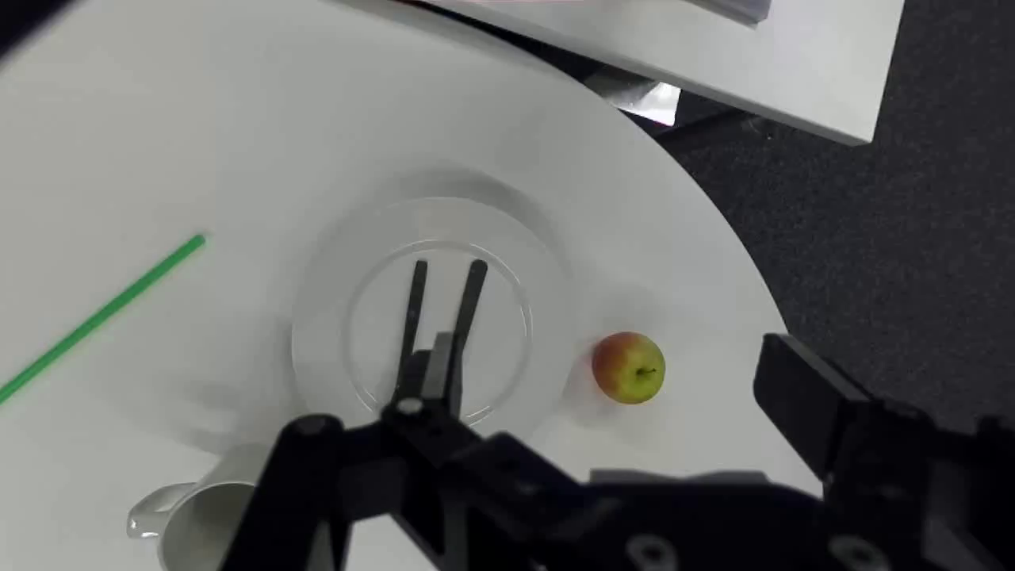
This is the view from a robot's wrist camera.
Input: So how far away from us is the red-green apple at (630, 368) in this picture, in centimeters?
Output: 49.9
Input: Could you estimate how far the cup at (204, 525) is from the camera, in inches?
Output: 16.3
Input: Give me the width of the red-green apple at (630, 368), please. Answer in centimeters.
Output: 6.9
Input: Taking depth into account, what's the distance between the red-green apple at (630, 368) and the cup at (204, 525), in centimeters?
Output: 37.0
